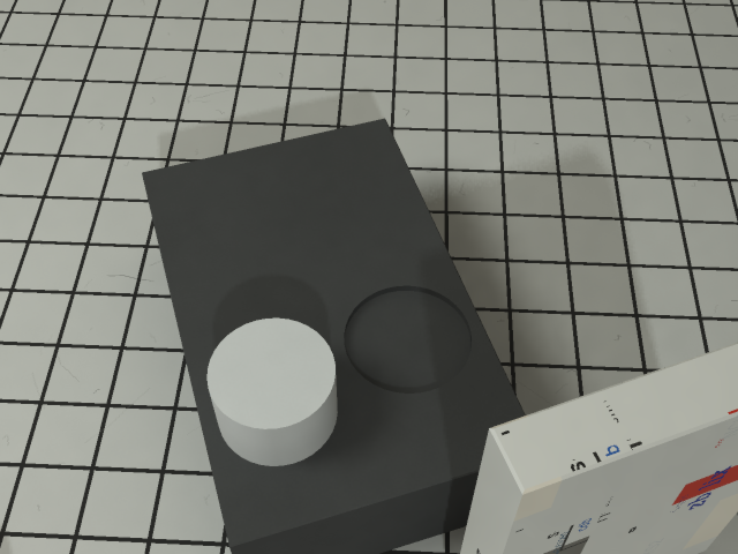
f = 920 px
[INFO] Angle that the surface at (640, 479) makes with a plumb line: 0 deg
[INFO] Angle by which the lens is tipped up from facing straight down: 37 deg
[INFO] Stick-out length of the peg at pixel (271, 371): 3 centimetres
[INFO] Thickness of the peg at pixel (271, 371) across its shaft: 4 centimetres
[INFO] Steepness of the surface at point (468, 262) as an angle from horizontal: 0 deg
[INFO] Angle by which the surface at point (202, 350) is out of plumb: 90 deg
